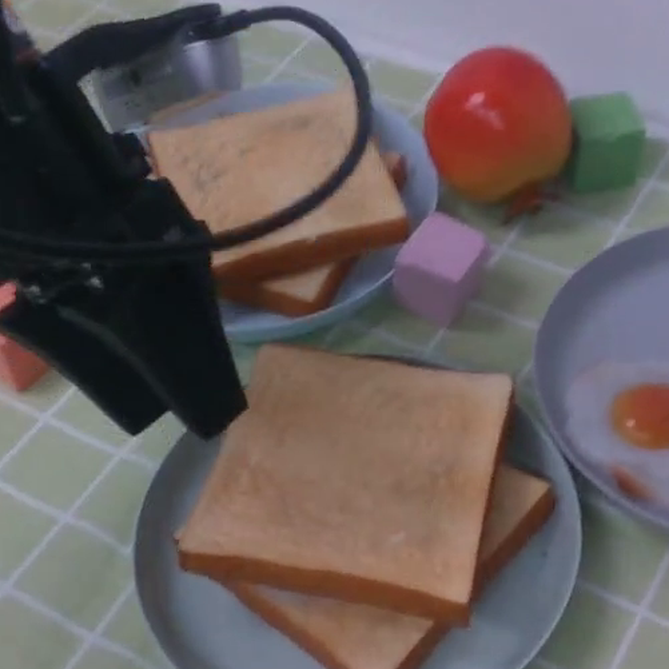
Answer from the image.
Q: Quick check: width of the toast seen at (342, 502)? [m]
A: About 0.113 m.
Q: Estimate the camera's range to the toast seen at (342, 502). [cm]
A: Approximately 48.6 cm.
